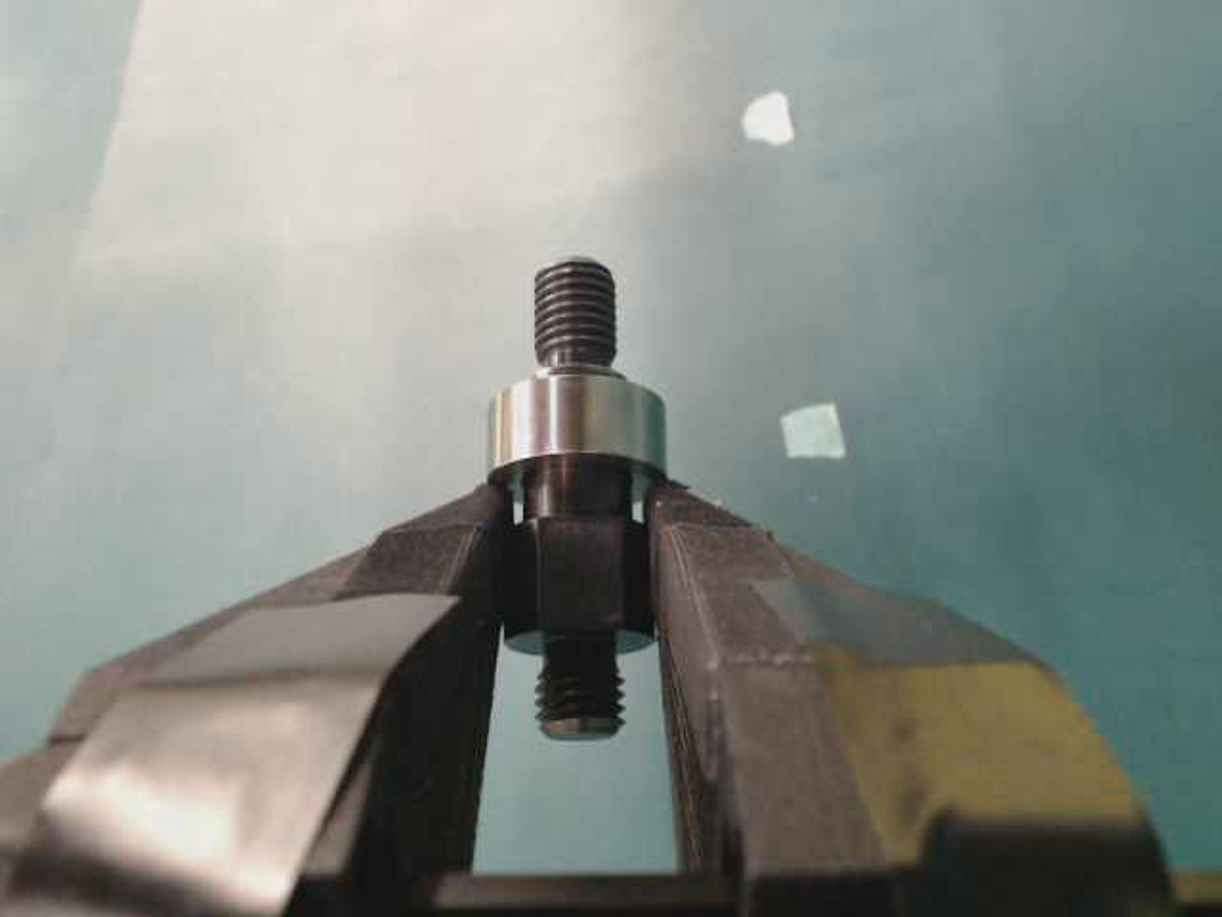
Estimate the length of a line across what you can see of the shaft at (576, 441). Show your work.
Actual size ≈ 6.2 cm
Opposite edges: (576, 258), (576, 738)
Size in pixels = 738 − 258 = 480 px
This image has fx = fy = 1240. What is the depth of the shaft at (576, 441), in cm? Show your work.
Distance from the camera = focal length × actual size ÷ size in pixels = 1240 × 6.2 ÷ 480 = 16.0 cm
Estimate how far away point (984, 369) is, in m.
0.21
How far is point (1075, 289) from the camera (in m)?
0.21
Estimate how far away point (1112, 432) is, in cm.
20.1
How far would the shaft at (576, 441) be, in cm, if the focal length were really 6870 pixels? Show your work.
Distance from the camera = focal length × actual size ÷ size in pixels = 6870 × 6.2 ÷ 480 = 88.7 cm
